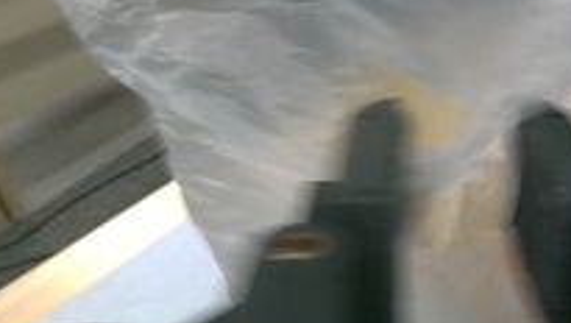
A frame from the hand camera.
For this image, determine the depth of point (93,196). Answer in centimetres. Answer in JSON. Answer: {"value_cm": 167.7}
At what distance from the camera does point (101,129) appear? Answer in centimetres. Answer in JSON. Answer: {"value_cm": 183.4}
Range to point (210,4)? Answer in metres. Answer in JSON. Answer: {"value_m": 0.137}
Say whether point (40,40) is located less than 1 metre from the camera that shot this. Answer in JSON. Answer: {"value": false}
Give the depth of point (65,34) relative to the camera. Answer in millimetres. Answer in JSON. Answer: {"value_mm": 1575}
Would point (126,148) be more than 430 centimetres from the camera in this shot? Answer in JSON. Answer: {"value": false}
